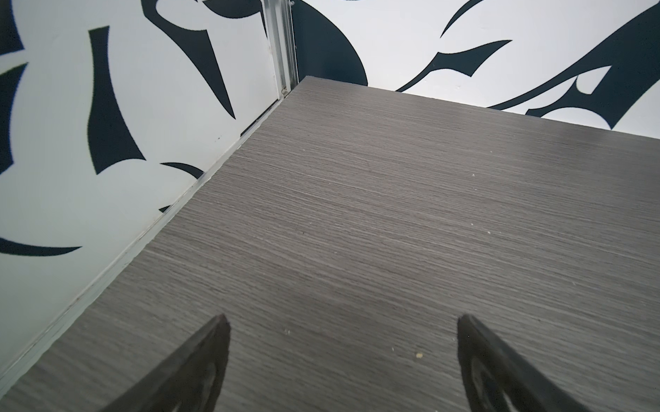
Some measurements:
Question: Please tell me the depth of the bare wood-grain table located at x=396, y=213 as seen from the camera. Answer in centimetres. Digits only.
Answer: 22.8

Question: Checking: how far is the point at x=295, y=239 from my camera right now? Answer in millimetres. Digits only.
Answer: 212

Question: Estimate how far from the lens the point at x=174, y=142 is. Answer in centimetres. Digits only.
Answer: 29.0

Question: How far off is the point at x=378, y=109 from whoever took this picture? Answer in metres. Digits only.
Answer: 0.352

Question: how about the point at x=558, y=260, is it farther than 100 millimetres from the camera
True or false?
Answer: true

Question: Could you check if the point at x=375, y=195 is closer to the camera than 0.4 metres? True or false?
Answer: true

